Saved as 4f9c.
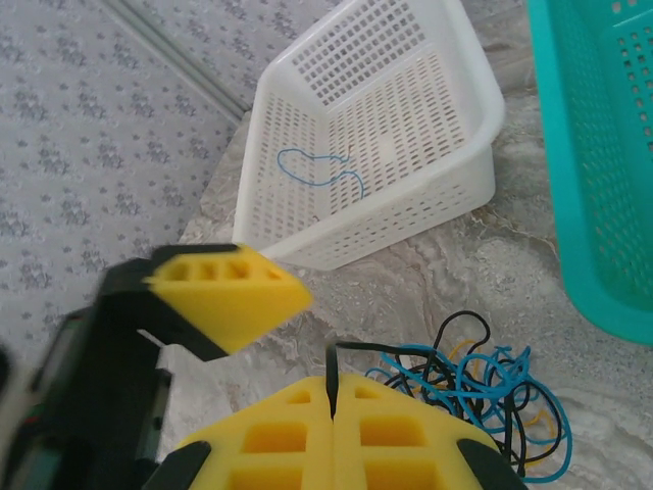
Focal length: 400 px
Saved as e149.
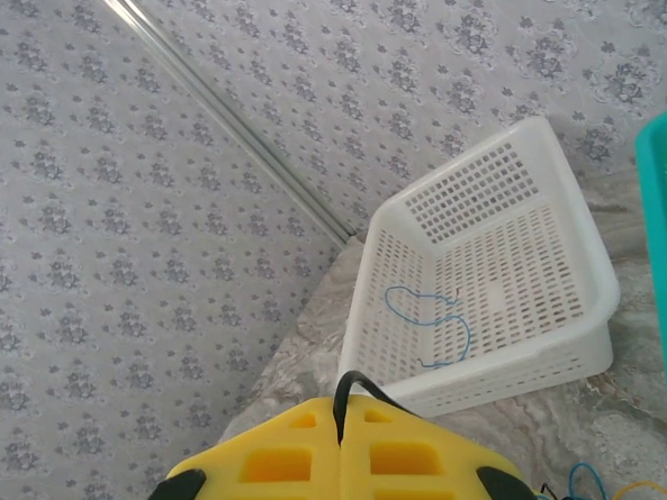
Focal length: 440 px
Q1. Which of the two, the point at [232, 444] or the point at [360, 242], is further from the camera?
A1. point at [360, 242]

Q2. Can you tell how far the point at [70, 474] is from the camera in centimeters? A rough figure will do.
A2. 65

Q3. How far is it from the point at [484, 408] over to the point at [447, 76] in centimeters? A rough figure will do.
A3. 41

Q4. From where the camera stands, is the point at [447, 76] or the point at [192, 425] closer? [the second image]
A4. point at [447, 76]

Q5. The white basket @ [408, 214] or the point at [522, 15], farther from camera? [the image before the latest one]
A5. point at [522, 15]

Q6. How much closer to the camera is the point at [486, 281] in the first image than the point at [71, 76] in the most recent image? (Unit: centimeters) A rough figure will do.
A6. 40

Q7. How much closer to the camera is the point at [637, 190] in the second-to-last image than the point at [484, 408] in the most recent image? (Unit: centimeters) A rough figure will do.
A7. 16

